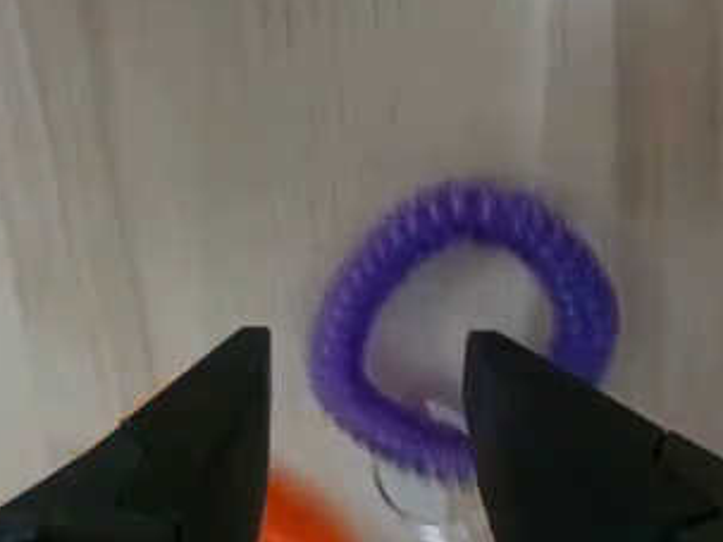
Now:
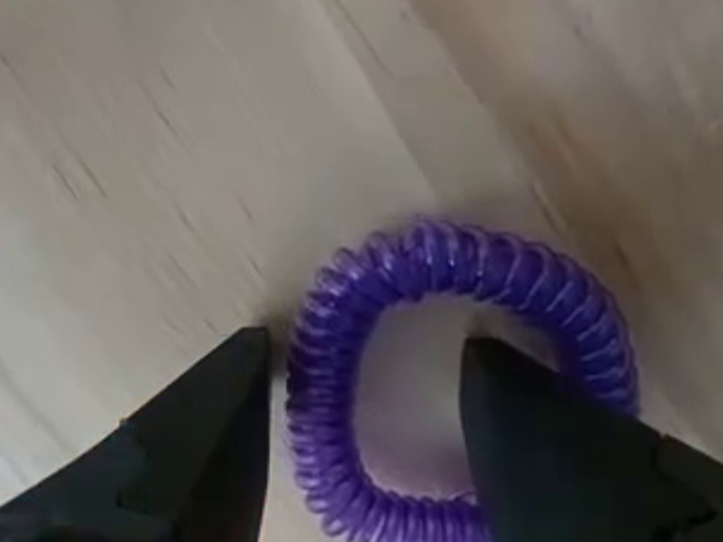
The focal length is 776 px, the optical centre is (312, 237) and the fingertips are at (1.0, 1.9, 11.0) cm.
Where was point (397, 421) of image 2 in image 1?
[411, 335]
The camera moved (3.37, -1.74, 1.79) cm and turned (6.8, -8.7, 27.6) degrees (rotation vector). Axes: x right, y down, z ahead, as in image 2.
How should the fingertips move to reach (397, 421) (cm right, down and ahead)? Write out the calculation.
Same point in image 1: (411, 335)
Lens distortion: small
Corrected for the turn = (411, 335) rotated by (-6.8, 8.7, -27.6) degrees = (592, 343)
Disparity in x = 592 - 397 = 195 px
Pixels from centre = 592 - 312 = 280 px
Depth = (focal length · move right - pixels from centre · move ahead) / disparity = (776 · 3.37 - 280 · 1.79) / 195 = (2615.12 - 501.2) / 195 = 2113.92 / 195 = 10.8 cm
Right of the camera = (x - centre x) · depth / focal length = (397 - 312) · 10.8 / 776 = 1.2 cm
Down from the camera = (y - centre y) · depth / focal length = (421 - 237) · 10.8 / 776 = 2.6 cm
Offset = (right, down, depth) - fingertips = (1.2, 2.6, 10.8) - (1.0, 1.9, 11.0) = (0.2, 0.7, -0.2) cm
Would closing now pinch that exact spot? yes
